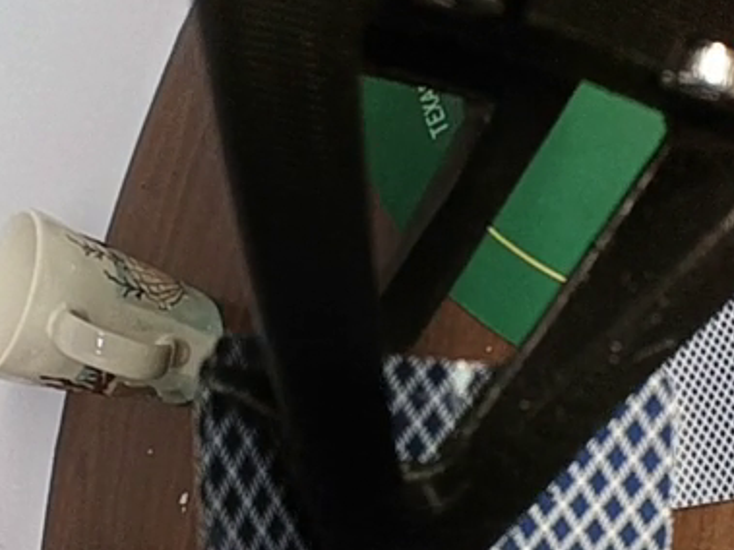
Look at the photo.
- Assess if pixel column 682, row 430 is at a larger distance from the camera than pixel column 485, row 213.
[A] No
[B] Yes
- B
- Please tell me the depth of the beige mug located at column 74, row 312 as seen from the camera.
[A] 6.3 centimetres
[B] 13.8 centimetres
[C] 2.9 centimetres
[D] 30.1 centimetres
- D
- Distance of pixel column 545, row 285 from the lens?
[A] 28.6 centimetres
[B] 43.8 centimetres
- A
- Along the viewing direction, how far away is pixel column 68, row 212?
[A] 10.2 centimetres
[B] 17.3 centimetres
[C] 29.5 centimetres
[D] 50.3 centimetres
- D
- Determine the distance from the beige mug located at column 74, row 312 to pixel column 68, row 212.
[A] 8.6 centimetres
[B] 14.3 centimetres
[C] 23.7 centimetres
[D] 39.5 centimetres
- C
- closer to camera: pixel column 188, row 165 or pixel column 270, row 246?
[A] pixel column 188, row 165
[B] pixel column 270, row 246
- B
